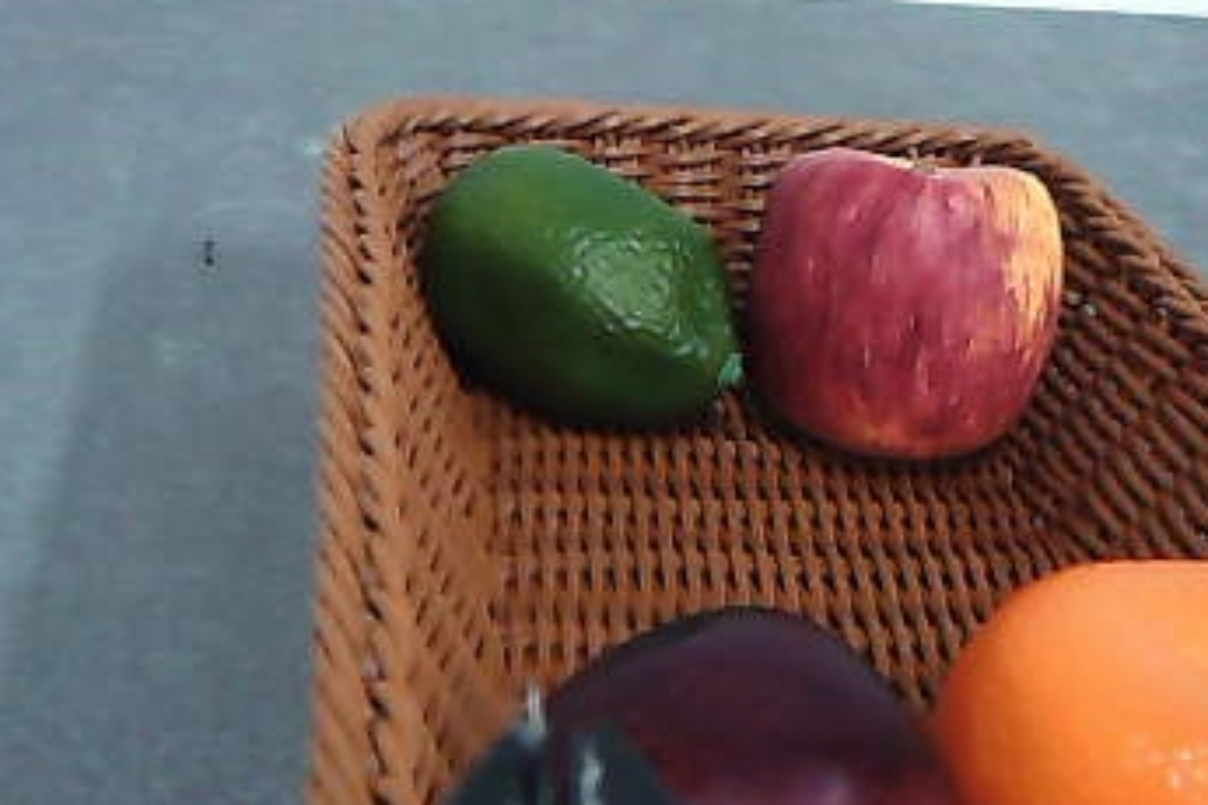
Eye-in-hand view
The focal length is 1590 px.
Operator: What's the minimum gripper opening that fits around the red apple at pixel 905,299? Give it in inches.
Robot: 2.7 in
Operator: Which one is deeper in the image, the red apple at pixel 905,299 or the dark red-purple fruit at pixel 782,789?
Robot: the red apple
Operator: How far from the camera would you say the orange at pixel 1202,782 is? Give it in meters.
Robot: 0.215 m
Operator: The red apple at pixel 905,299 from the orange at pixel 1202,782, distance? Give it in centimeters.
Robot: 14.4 cm
